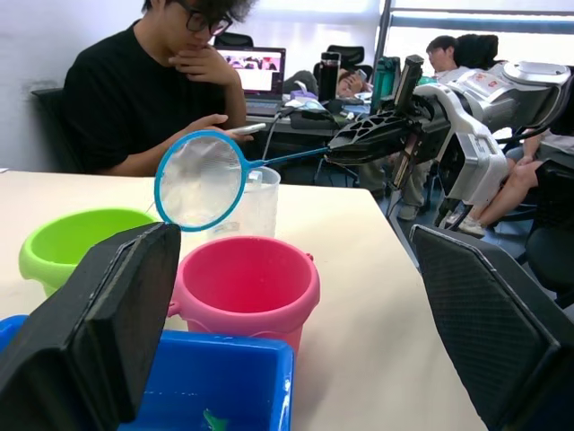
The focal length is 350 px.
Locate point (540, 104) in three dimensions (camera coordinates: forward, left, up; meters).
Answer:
(0.328, -0.243, 0.104)

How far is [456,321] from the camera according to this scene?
0.076 m

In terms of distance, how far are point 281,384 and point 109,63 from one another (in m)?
0.884

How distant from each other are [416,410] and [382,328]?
9.3 cm

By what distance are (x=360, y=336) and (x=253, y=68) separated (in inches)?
43.94

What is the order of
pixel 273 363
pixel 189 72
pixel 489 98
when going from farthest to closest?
pixel 189 72 → pixel 489 98 → pixel 273 363

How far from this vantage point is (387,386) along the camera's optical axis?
0.974 ft

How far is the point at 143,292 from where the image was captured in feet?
0.223

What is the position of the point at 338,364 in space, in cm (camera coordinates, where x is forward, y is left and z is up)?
(31.7, -4.8, -13.6)

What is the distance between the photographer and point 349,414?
0.272 meters

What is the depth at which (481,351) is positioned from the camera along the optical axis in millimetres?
68

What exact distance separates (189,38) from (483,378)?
35.76 inches

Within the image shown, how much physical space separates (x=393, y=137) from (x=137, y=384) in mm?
263

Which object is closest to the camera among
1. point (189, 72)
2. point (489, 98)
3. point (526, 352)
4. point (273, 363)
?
point (526, 352)

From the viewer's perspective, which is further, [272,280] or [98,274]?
[272,280]

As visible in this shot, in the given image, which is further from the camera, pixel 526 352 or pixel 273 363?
pixel 273 363

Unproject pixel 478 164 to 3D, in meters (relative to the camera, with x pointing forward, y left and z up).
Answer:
(0.241, -0.134, 0.034)

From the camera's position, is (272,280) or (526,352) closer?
(526,352)

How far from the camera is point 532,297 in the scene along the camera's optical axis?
6.2cm

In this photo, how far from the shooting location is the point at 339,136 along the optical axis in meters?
0.299

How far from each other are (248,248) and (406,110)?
0.576 feet

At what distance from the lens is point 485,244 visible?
0.251 ft

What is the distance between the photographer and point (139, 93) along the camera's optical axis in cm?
85.7
